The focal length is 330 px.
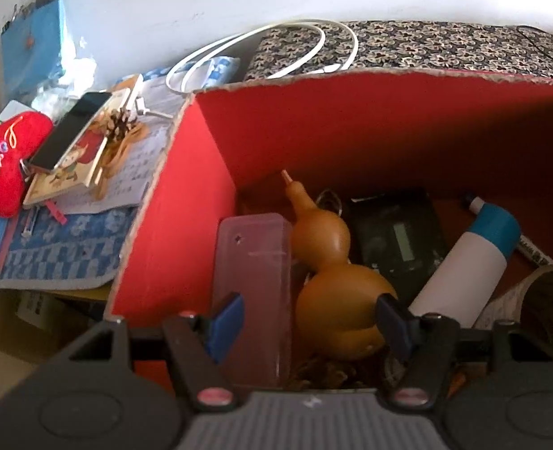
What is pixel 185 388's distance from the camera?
0.066 m

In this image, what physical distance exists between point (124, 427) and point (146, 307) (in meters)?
0.097

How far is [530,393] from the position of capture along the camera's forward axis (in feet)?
0.155

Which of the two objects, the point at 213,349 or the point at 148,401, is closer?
the point at 148,401

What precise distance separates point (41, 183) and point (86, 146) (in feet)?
0.283

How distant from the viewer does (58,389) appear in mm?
56

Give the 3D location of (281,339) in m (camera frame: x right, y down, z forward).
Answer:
(0.002, 0.066, 0.187)

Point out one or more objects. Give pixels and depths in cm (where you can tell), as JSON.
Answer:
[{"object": "red plush", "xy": [5, 162]}, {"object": "red cardboard box", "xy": [394, 74], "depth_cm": 16.7}, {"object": "phone", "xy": [71, 131], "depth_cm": 42.0}, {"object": "blue cap", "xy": [496, 228], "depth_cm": 18.7}, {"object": "clear plastic case", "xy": [250, 278]}, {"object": "orange gourd", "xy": [332, 278], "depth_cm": 17.2}]

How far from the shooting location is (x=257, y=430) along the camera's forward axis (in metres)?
0.052

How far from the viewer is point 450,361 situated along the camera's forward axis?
0.070 m

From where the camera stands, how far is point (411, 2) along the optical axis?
42.5 centimetres

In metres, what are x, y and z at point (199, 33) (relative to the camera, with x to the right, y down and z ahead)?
(-0.151, -0.344, 0.525)

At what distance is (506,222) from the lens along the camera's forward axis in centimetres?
18.7

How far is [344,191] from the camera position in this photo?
255mm

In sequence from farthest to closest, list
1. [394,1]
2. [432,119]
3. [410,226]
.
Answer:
[394,1] > [410,226] > [432,119]

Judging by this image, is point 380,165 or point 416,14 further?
point 416,14

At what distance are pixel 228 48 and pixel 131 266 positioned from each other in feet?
1.649

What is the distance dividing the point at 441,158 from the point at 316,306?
0.141 meters
